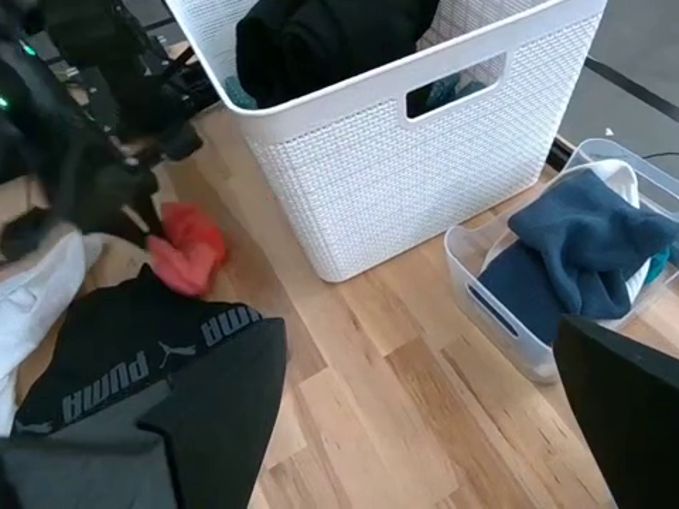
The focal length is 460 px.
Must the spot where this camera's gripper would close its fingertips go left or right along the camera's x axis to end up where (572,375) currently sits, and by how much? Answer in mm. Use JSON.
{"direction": "right", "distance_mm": 28}

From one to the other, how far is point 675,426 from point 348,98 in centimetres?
24.7

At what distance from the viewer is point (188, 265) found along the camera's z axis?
17.30 inches

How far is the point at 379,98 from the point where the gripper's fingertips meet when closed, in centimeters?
21.3

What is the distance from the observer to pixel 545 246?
33.3cm

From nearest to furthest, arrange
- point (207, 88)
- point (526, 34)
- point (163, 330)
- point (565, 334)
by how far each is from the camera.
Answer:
1. point (565, 334)
2. point (526, 34)
3. point (163, 330)
4. point (207, 88)

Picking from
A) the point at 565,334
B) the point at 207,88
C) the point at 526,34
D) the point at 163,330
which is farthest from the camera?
the point at 207,88

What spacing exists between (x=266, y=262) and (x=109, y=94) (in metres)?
0.343

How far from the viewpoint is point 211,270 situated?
0.466 meters

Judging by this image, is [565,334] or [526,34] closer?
[565,334]

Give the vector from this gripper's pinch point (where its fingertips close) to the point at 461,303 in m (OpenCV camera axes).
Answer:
(0.087, 0.024, 0.284)

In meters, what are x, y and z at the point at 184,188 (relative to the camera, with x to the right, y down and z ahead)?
(-0.183, -0.079, 0.563)

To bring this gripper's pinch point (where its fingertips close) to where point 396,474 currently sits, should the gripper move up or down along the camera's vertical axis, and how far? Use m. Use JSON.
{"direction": "down", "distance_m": 0.144}

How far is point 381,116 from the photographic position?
0.977 feet

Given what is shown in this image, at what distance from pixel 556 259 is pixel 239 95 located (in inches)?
13.69

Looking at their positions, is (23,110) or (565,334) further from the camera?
(23,110)

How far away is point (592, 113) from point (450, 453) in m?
1.858

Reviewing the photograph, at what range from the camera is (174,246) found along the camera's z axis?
455mm

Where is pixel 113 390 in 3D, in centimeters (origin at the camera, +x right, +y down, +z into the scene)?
(-18.0, 11.0, 38.2)

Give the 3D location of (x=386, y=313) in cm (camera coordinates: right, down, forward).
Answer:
(4.4, 5.4, 41.6)

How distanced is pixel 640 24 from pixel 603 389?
2.708 m

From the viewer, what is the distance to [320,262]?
1.344 ft

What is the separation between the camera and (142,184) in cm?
41.3

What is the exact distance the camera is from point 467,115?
0.336m

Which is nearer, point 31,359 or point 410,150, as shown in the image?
point 410,150

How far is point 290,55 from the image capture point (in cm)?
42.0

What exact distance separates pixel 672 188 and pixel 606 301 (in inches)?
5.07
